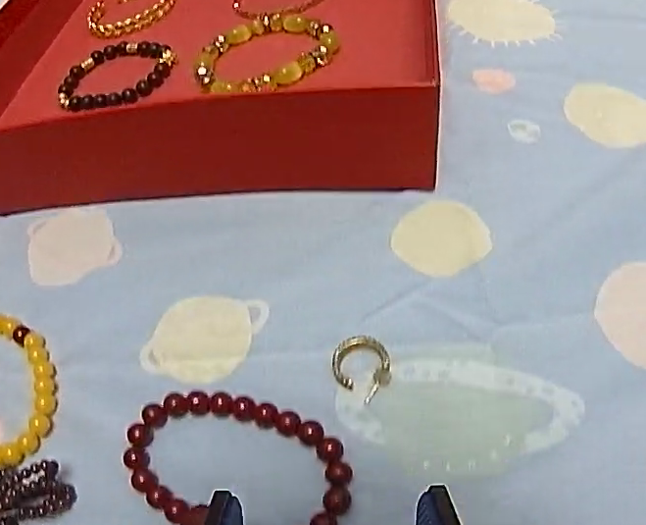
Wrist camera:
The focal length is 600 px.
What distance is the red tray at pixel x=178, y=171 from the camera at? Give it in millimeters. No need to be exact. Tell me briefly.

Maybe 229 millimeters.

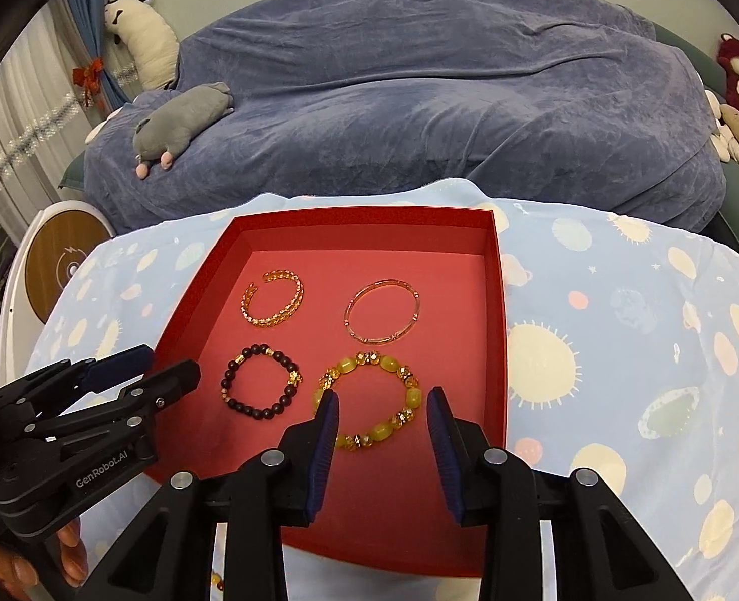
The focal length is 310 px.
What distance is the red box at pixel x=359, y=218 from the camera at? Give it in millimeters. No need to be exact. Tell me briefly.

Maybe 259 millimeters.

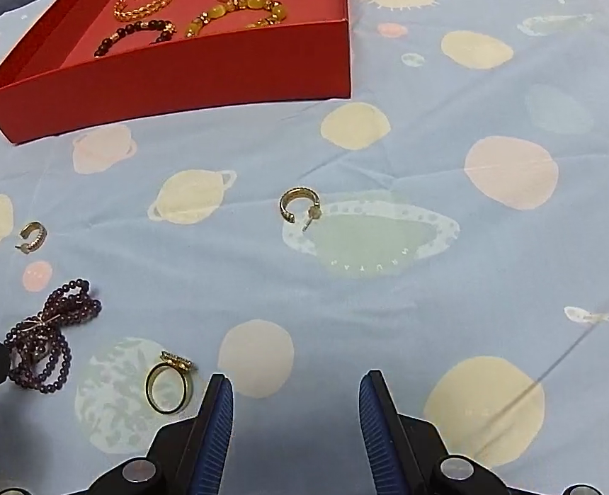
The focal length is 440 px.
What distance is point x=606, y=447 from the camera at? Give it in millimeters. No need to be exact. Tell me briefly.

Maybe 121 millimeters.

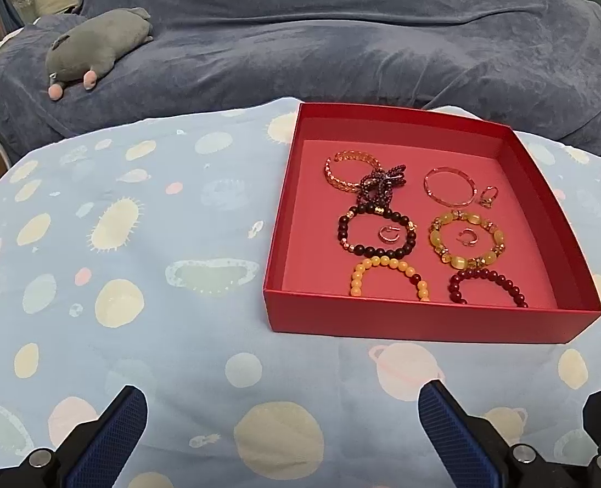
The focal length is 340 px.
What distance is point x=507, y=358 from the camera at? Give it in millimeters. No need to be exact. Tell me briefly.

Maybe 199 millimeters.

